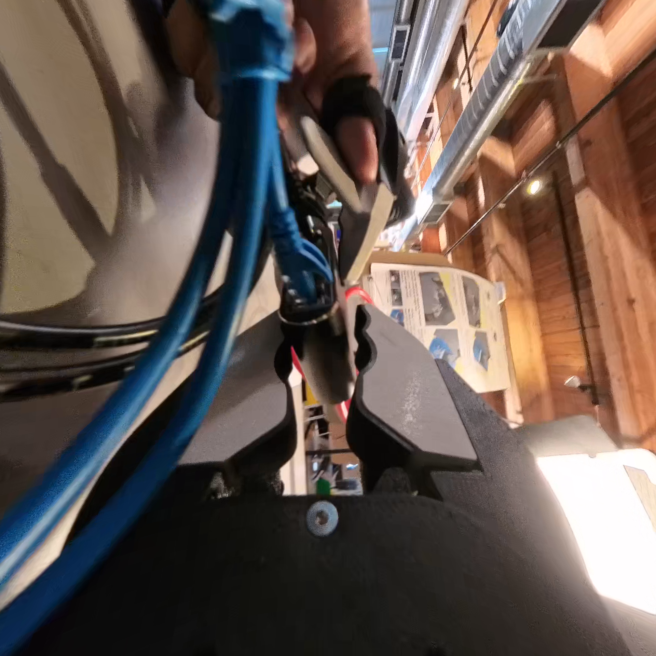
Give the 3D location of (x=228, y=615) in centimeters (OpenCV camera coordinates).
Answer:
(-1.4, 4.1, 4.0)

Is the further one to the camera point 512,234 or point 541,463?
point 512,234

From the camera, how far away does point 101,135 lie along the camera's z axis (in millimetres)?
95

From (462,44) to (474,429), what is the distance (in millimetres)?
6852

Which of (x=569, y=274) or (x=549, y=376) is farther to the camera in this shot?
(x=549, y=376)

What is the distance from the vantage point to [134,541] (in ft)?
0.165

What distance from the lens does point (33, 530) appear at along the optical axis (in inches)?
1.48

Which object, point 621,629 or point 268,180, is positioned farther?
point 621,629

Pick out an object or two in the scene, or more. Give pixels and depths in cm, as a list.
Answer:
- switch [326,362]: 10.1 cm
- blue plug [301,262]: 7.4 cm
- poster [443,319]: 60.1 cm

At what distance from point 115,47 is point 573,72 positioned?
373.6 centimetres

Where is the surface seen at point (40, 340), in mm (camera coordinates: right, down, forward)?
(-73, 3, 70)

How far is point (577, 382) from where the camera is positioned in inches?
105.00

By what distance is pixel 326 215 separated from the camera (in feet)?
0.478

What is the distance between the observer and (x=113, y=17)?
0.104m

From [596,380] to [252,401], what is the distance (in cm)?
362.3

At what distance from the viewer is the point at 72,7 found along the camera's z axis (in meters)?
0.086

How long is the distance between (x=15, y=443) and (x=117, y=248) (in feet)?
0.215

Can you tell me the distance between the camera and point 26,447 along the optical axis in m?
0.066
